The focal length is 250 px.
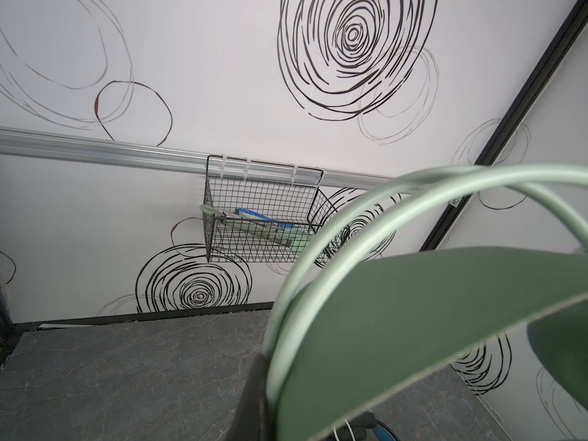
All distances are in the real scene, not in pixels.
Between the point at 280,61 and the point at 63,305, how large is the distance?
0.72 m

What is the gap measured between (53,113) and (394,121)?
2.239 feet

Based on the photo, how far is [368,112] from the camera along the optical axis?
22.73 inches

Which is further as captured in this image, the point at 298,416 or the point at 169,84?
the point at 169,84

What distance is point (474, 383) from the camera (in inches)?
30.70

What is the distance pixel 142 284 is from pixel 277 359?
0.68 m

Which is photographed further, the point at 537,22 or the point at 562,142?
the point at 562,142

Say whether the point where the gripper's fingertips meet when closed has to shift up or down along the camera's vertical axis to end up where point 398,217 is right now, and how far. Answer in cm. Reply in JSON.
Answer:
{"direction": "up", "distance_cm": 5.3}

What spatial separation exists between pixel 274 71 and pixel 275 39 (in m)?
0.05

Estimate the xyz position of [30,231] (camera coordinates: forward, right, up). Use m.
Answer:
(0.462, -0.543, -0.021)

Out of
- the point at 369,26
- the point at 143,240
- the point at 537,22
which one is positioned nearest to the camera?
the point at 369,26

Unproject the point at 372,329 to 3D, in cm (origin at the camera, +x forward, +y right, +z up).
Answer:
(7.1, 2.2, -2.9)

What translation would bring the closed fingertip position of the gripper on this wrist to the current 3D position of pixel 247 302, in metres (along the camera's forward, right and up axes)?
(0.678, -0.144, -0.192)

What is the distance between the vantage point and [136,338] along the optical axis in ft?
1.85

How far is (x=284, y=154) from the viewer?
55.7 cm

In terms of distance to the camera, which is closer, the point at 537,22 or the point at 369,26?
the point at 369,26

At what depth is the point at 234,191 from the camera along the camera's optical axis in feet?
1.76

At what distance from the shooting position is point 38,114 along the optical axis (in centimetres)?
37.4

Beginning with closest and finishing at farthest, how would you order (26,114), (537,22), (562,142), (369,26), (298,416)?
(298,416) < (26,114) < (369,26) < (537,22) < (562,142)

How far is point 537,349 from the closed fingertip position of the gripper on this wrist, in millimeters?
119

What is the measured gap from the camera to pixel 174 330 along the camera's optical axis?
60.6cm

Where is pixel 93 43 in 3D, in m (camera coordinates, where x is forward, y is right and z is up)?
(0.356, -0.307, 0.253)

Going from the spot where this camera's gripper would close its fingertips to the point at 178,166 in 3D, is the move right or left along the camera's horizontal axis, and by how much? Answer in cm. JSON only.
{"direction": "left", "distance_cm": 21.3}

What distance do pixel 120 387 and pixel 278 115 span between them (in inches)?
24.46

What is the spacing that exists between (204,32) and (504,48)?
2.194ft

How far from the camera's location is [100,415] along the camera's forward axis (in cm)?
43.4

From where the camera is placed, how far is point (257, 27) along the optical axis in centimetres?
41.9
